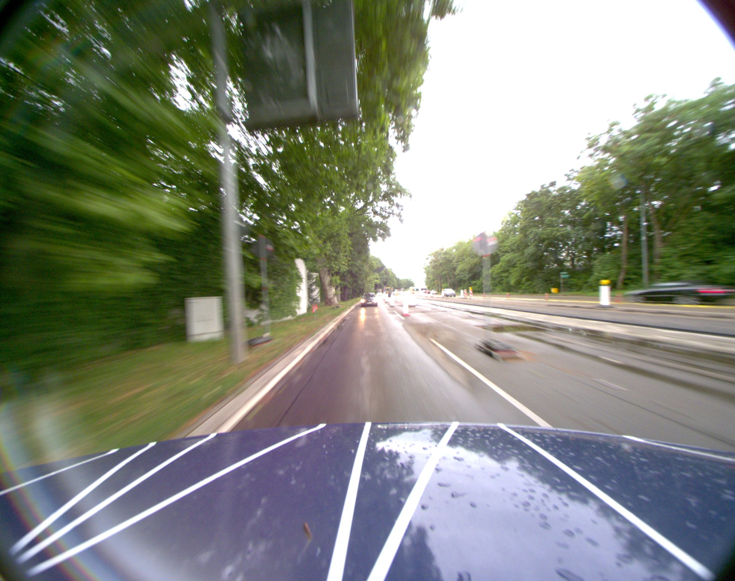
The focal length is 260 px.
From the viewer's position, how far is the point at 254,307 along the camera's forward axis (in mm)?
13055

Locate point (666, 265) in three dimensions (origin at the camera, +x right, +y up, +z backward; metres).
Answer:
(24.55, 2.28, -21.30)

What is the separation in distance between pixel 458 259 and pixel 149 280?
74997 mm

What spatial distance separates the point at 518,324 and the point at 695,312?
795 centimetres

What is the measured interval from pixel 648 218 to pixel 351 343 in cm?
3600

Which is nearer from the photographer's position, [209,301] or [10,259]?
[10,259]

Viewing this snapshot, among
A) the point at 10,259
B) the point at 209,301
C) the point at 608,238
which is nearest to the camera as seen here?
the point at 10,259

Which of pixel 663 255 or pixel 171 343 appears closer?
pixel 171 343

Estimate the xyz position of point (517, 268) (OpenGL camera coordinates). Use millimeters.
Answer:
(25608, 4265, -44535)

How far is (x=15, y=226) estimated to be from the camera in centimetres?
355

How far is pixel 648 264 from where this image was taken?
81.8 feet

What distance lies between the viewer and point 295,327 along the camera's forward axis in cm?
1095

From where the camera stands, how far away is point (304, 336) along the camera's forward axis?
8.65 metres

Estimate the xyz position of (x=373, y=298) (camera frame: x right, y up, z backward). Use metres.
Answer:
(0.44, -0.51, -28.39)

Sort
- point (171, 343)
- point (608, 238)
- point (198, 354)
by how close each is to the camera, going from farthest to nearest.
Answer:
1. point (608, 238)
2. point (171, 343)
3. point (198, 354)

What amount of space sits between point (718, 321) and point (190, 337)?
17.2 m

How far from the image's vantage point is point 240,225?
5.24 m

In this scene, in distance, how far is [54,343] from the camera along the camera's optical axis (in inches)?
150

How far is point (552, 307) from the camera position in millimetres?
16526

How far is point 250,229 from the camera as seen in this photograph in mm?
10110

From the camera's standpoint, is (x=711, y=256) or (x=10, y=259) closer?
(x=10, y=259)

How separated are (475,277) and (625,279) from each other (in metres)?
45.1

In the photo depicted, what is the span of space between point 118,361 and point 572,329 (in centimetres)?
1344
